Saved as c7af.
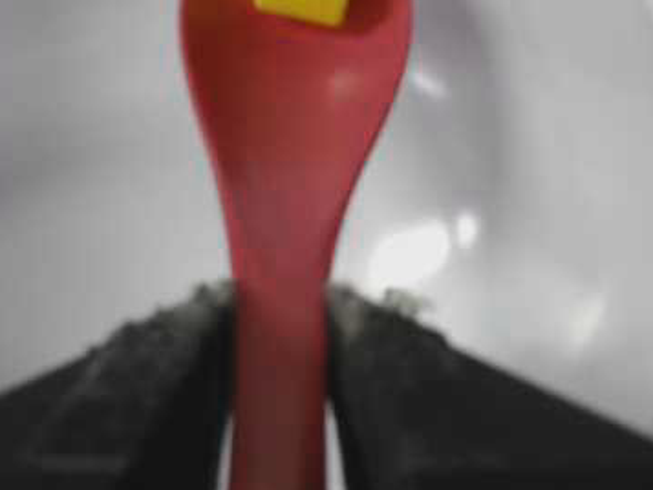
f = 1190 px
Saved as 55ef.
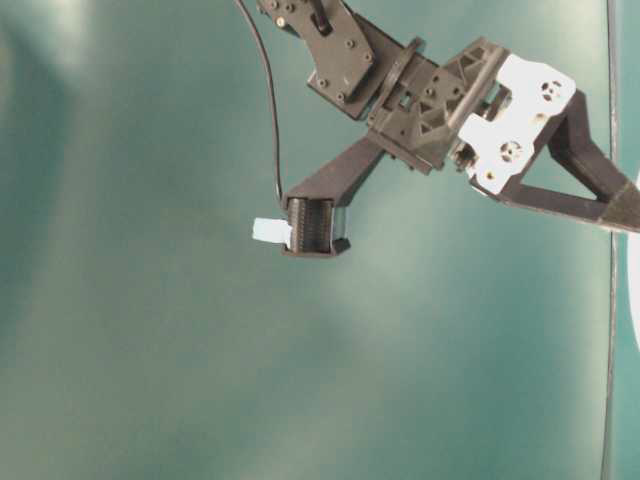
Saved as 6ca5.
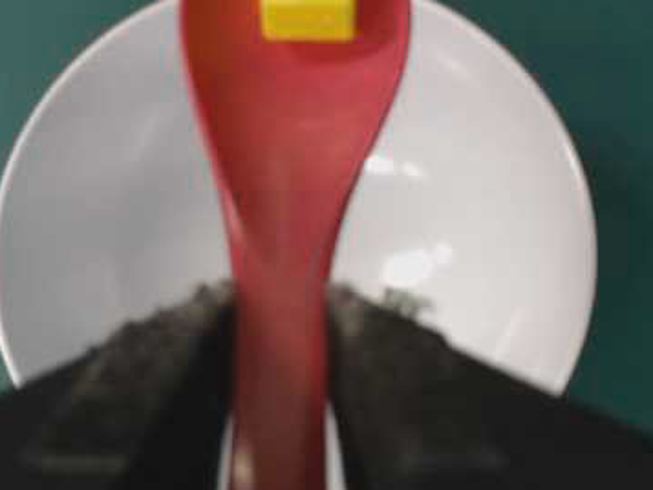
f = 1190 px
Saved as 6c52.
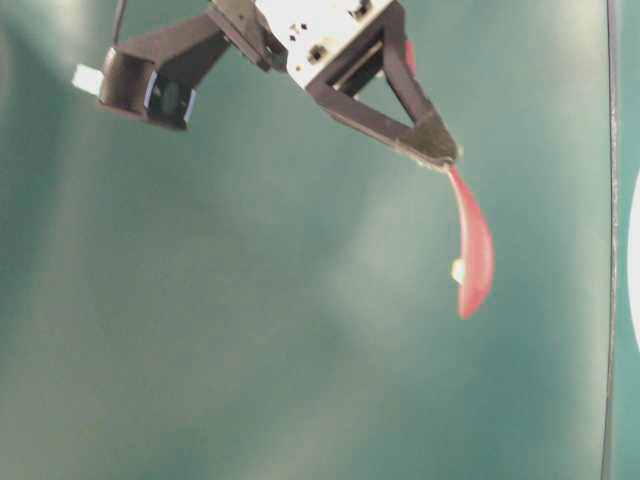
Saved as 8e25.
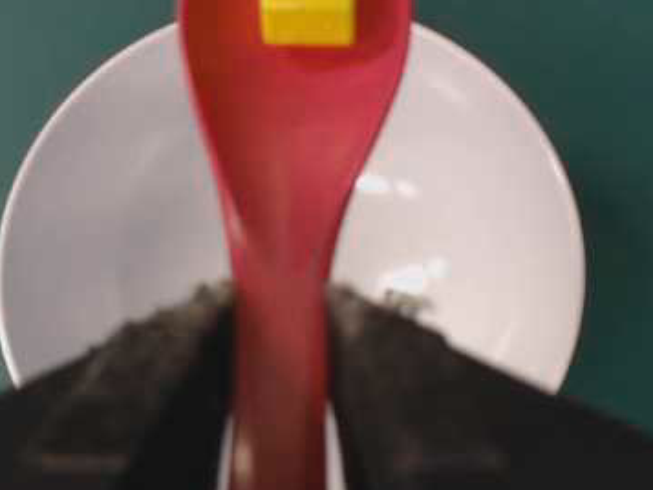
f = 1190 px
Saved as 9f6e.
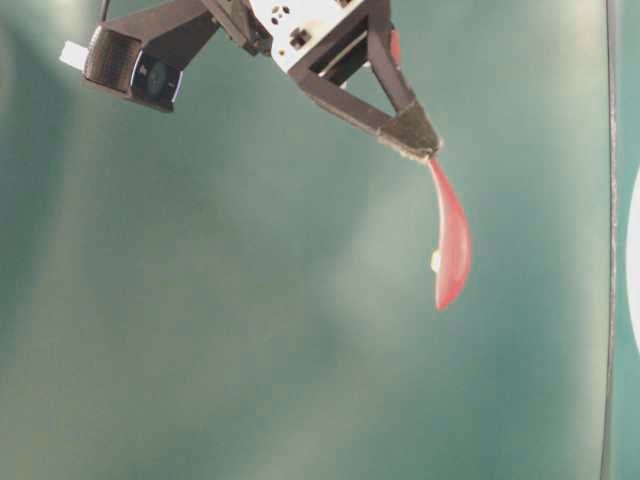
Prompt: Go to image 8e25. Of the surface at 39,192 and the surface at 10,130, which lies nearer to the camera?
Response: The surface at 39,192

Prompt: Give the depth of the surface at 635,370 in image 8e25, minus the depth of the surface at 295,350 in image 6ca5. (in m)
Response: 0.194 metres

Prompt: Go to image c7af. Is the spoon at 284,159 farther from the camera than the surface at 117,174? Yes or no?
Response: No

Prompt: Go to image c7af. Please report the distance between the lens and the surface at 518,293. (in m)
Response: About 0.217 metres

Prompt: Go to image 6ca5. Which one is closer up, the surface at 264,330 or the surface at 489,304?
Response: The surface at 264,330

